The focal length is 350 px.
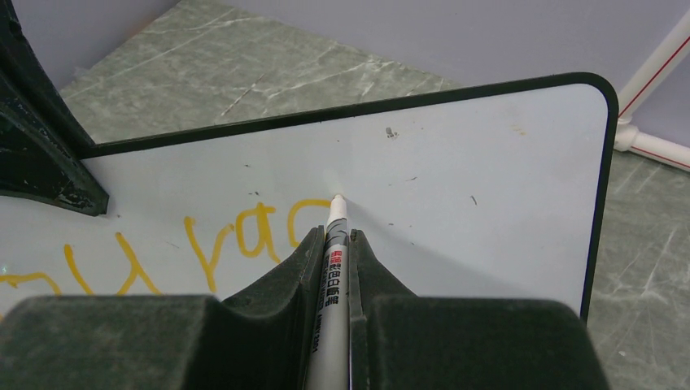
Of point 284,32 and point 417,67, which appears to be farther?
point 284,32

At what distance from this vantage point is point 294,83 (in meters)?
0.549

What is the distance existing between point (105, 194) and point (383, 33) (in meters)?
0.473

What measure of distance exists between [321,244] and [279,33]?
58.1 centimetres

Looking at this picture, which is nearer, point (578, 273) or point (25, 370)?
point (25, 370)

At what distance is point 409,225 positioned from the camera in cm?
19.2

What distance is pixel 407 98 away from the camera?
0.549ft

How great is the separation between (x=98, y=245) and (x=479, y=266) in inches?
8.20

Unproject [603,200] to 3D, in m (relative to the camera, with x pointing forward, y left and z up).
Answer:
(0.194, -0.139, -0.004)

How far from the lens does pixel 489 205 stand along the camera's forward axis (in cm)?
19.0

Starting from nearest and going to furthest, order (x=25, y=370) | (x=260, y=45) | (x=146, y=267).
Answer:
(x=25, y=370)
(x=146, y=267)
(x=260, y=45)

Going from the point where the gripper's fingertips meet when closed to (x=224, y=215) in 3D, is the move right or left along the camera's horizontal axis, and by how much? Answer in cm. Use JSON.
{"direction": "left", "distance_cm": 6.0}

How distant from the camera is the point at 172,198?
0.175 metres

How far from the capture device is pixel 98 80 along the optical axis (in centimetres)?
57.8

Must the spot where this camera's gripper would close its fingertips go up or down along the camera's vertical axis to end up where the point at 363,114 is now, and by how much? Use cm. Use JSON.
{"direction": "up", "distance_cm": 5.6}

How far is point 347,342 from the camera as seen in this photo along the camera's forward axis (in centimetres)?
8.5

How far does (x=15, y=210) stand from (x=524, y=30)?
499 millimetres

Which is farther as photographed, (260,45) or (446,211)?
(260,45)

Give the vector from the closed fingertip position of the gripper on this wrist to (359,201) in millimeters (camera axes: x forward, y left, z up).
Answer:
(35, -10, 15)

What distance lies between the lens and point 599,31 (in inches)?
15.10

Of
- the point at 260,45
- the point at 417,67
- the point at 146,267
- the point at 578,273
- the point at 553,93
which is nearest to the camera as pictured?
the point at 553,93

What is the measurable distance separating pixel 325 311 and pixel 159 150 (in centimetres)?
12.2

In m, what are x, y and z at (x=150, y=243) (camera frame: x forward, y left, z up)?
(0.184, 0.106, -0.026)

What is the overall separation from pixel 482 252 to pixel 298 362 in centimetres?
15.4

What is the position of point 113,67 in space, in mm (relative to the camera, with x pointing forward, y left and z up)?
(592, 403, 213)

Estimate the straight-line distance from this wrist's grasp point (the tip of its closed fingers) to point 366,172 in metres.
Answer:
0.043

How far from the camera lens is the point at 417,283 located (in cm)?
20.7
